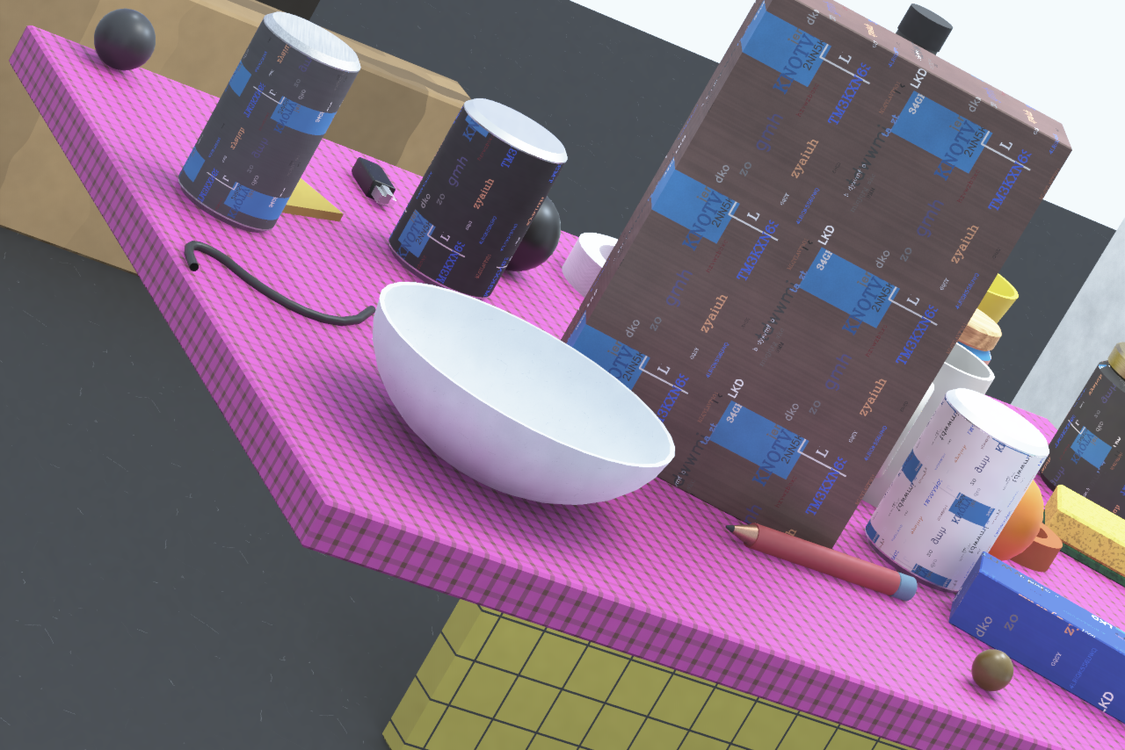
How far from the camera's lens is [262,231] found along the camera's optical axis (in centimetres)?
273.7

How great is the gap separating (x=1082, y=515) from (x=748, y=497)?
0.397m

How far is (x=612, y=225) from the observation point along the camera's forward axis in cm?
679.5

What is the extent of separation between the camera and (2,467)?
4649 mm

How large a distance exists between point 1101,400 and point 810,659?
0.642 m

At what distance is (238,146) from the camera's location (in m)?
2.704

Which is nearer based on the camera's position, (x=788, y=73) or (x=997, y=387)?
(x=788, y=73)

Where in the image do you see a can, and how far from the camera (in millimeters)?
(477, 198), 2805 millimeters

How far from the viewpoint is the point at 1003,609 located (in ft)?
9.002

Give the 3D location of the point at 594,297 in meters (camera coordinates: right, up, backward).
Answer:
(0.019, 0.047, -2.700)

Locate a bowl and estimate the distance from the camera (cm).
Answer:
(519,389), 263.9 cm

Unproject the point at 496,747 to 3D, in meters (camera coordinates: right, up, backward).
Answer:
(-0.067, -0.376, -4.525)

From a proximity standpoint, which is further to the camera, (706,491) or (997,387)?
(997,387)

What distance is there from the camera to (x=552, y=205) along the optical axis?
2930mm

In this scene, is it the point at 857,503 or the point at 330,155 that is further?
the point at 330,155

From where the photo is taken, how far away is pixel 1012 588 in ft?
8.995

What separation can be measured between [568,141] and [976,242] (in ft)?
14.660

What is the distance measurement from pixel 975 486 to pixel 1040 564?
0.652ft

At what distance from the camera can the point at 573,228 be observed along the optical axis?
666.1 cm
